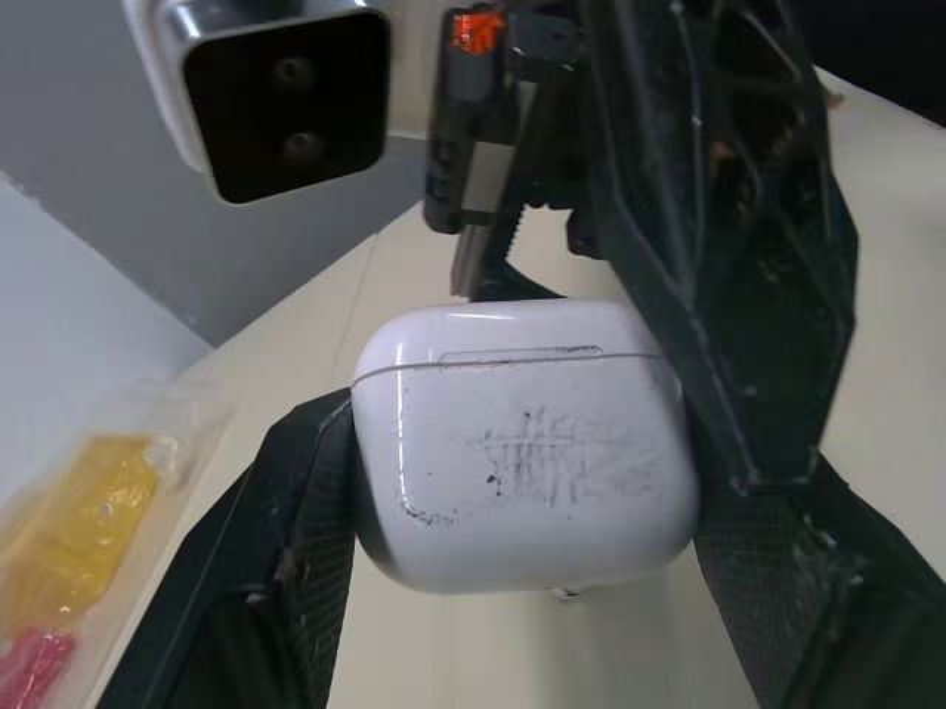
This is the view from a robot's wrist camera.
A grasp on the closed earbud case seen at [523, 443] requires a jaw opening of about 5 cm.
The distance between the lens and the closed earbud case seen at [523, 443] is 8 cm.
